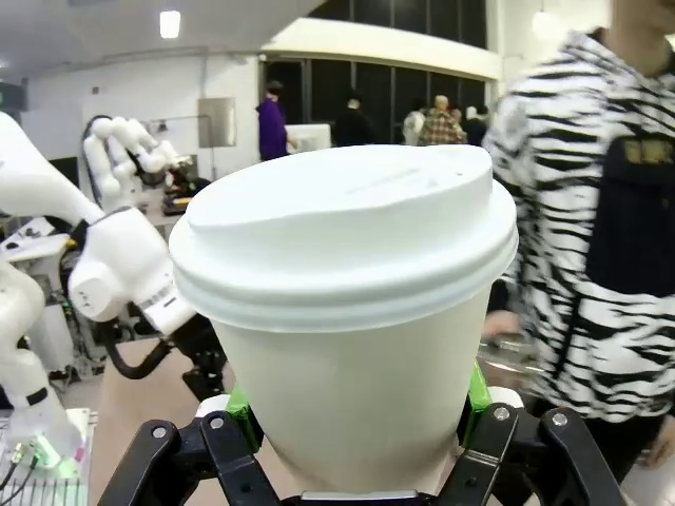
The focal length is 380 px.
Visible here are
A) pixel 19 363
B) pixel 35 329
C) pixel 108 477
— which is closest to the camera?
pixel 108 477

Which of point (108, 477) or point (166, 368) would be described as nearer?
point (108, 477)

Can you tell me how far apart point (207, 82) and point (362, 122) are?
3207 millimetres

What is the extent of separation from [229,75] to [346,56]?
6.729ft

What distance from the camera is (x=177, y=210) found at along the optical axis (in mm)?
1961

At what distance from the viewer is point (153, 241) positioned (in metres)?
0.48

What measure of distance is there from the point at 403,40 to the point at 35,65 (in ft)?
20.76

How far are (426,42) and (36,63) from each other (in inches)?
267.16

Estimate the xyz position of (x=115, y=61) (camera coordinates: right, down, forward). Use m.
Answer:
(-3.593, -3.226, 4.858)

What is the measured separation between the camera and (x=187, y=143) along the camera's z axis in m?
5.82

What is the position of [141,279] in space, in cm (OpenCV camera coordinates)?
(-26.3, 2.5, 46.9)

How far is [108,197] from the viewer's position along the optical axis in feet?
5.91

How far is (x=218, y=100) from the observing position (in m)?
5.81

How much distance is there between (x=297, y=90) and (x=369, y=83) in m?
1.35

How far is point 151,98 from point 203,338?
6.24 meters

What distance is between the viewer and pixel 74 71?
458.9cm

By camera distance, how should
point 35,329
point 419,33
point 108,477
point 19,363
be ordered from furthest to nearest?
point 419,33, point 35,329, point 19,363, point 108,477

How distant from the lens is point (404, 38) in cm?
625.8

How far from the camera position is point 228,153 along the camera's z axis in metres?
6.16

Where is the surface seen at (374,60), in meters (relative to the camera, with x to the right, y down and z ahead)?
(0.668, -3.635, 6.278)

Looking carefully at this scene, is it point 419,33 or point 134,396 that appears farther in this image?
point 419,33

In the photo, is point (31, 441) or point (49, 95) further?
point (49, 95)

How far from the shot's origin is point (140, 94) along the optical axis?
17.178ft
